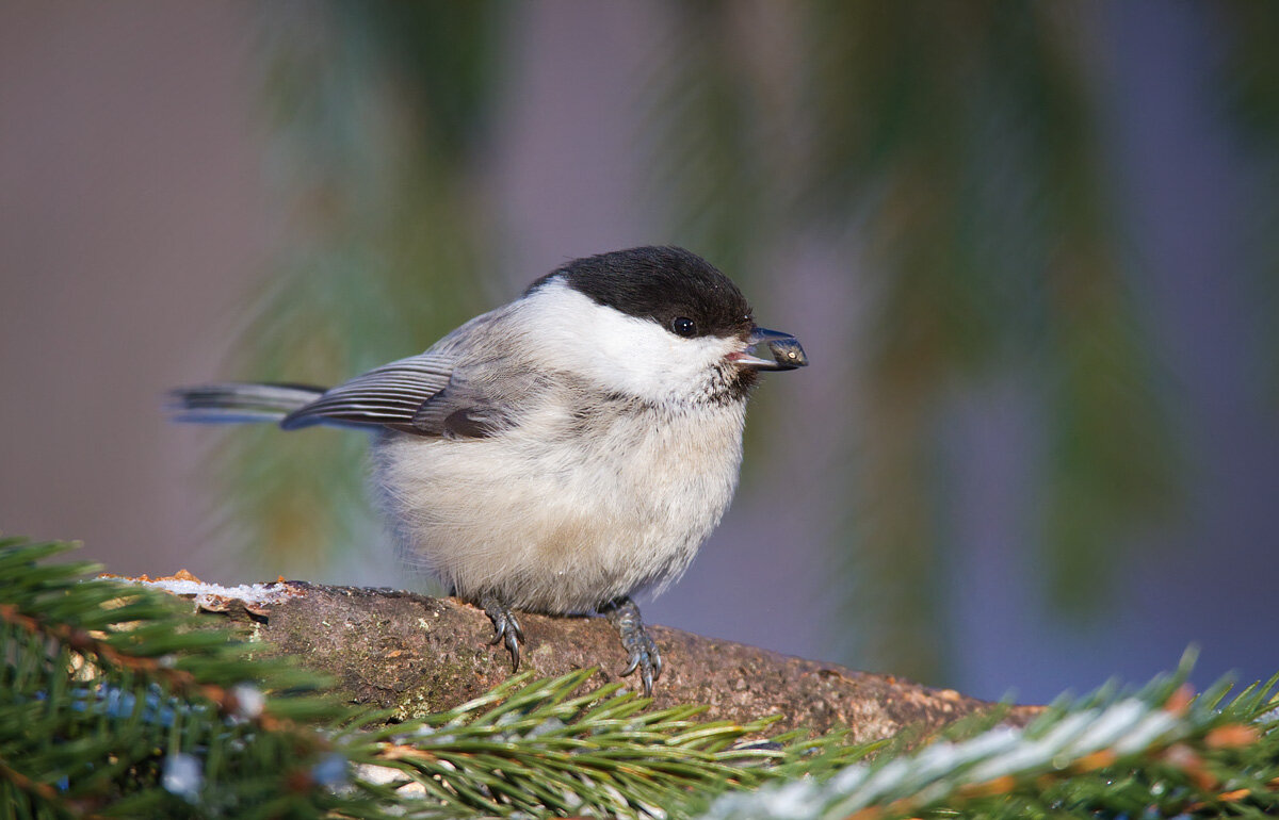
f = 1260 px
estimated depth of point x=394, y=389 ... 22 centimetres.
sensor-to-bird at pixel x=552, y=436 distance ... 19 centimetres.
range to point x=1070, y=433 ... 20 centimetres.
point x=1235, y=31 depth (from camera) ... 18 centimetres.
